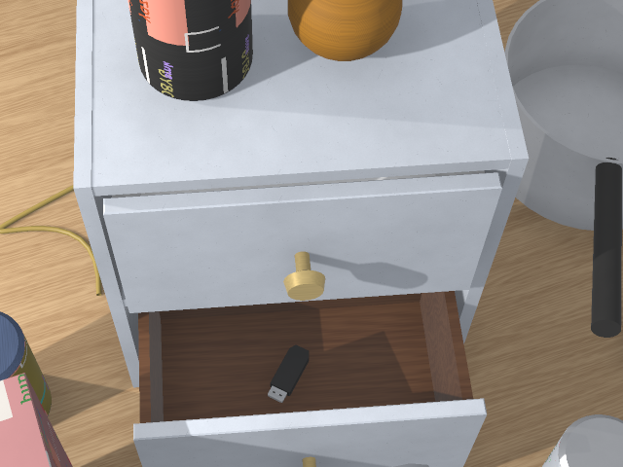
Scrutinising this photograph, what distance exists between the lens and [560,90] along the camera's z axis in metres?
1.108

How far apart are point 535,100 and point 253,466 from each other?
48.5 cm

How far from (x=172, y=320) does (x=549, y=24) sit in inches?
17.78

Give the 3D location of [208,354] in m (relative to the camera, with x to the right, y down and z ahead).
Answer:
(-0.088, 0.104, 0.945)

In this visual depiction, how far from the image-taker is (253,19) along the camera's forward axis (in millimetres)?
737

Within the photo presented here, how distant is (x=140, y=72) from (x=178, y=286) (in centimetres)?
15.1

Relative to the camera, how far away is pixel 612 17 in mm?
1064

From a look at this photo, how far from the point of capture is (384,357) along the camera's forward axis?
0.948m

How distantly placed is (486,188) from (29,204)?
50.5 centimetres

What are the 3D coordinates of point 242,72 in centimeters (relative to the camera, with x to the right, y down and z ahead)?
(-4.3, -10.2, 70.1)

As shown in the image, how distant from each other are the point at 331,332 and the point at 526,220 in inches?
8.67

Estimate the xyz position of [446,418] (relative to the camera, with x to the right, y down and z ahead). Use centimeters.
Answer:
(9.4, 13.0, 78.1)

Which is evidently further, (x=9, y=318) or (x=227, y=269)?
(x=9, y=318)

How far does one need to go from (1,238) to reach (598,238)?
528mm

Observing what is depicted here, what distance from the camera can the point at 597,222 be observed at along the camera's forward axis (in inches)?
35.25

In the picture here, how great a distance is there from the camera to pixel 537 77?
3.660 feet

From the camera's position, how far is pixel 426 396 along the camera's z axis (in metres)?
0.932

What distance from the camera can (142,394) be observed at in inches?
31.79

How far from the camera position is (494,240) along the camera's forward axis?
0.774m
